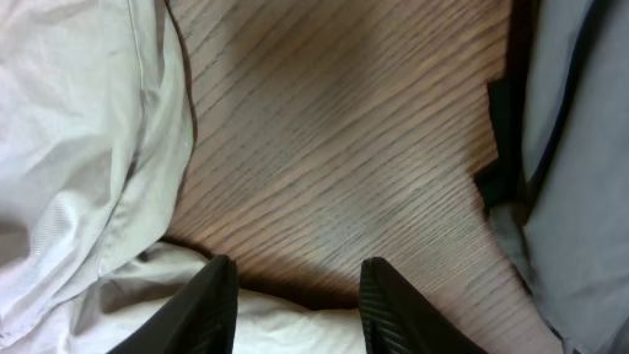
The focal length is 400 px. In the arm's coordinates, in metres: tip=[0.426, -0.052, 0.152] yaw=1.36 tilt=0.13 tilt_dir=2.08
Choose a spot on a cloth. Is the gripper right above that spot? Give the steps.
Cloth: at (50, 122)
Where the gripper would land: (274, 100)
Gap right in the picture ≈ -0.133 m
Gap up in the picture ≈ -0.011 m
Picture right, in the arm's axes = (cos(yaw), sin(yaw)) = (cos(1.36), sin(1.36)) = (0.209, 0.978)
Picture up, in the arm's axes = (-sin(yaw), cos(yaw)) = (-0.978, 0.209)
Move = gap right × picture right + gap up × picture up = -0.133 × (0.209, 0.978) + (-0.011) × (-0.978, 0.209) = (-0.017, -0.132) m
New position = tip + move = (0.426, -0.052) + (-0.017, -0.132) = (0.409, -0.184) m
Distance to move = √((-0.017)² + (-0.132)²) = 0.133 m
Lined up (within 0.02 m)? 0.133 ≥ 0.02, so no
